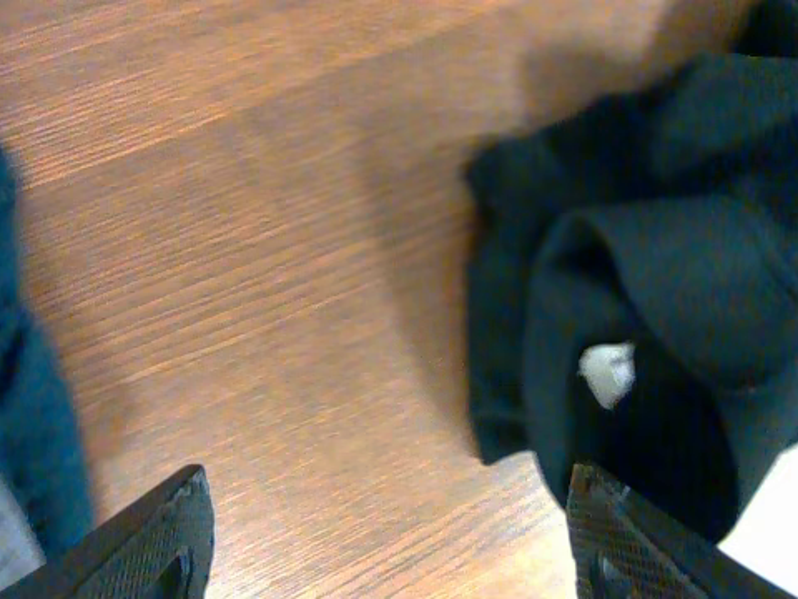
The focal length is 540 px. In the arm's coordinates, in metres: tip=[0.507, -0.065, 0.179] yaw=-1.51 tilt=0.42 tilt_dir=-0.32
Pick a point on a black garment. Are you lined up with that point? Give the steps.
Black garment: pixel (685, 208)
Where the gripper would land: (331, 340)
Error right in the picture ≈ 0.145 m
Error up in the picture ≈ 0.065 m
Picture right, in the arm's axes = (cos(yaw), sin(yaw)) = (cos(-1.51), sin(-1.51)) = (0.061, -0.998)
Picture up, in the arm's axes = (-sin(yaw), cos(yaw)) = (0.998, 0.061)
Move = error right · picture right + error up · picture up = 0.145 · (0.061, -0.998) + 0.065 · (0.998, 0.061) = (0.074, -0.141) m
Goal = tip + move = (0.507, -0.065) + (0.074, -0.141) = (0.581, -0.206) m
Length of the move = √(0.074² + (-0.141)²) = 0.159 m
Lined up (within 0.02 m)? 0.159 ≥ 0.02, so no
